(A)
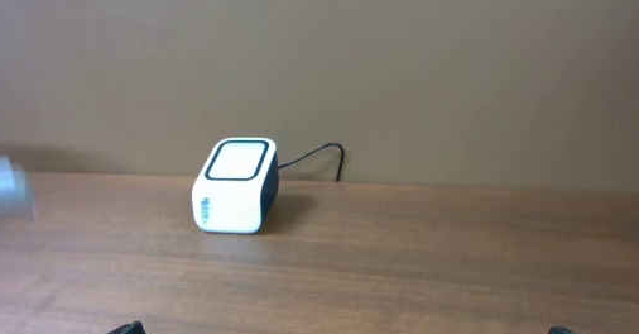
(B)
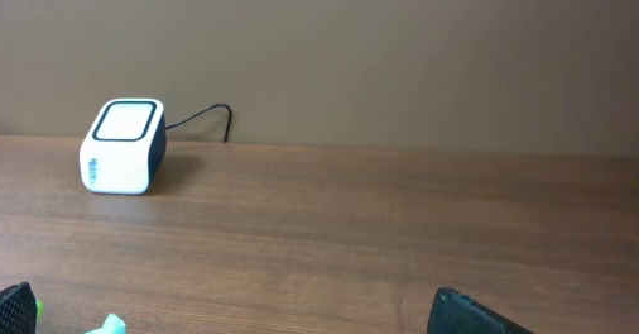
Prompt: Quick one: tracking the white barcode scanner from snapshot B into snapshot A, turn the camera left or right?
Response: Right.

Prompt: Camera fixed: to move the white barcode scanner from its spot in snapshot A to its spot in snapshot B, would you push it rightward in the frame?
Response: No.

